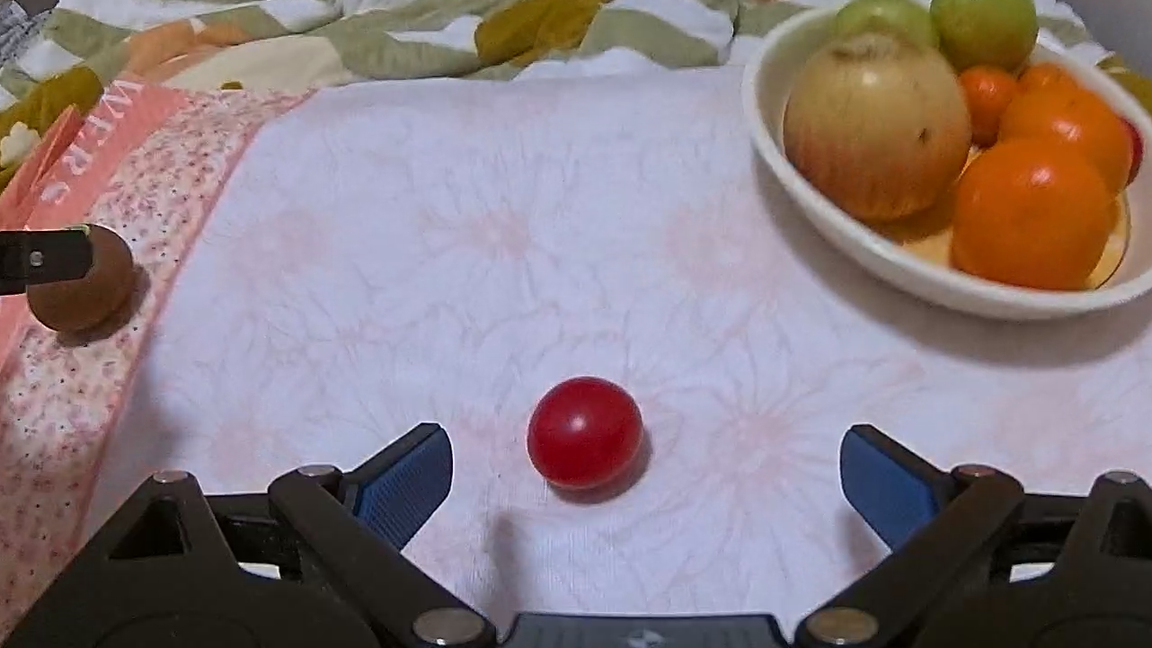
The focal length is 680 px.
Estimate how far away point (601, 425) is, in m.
0.18
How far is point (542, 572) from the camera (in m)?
0.17
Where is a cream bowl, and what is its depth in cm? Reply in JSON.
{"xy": [859, 252], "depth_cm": 21.1}
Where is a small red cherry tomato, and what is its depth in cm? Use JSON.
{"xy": [584, 434], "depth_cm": 17.9}
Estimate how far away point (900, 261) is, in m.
0.20
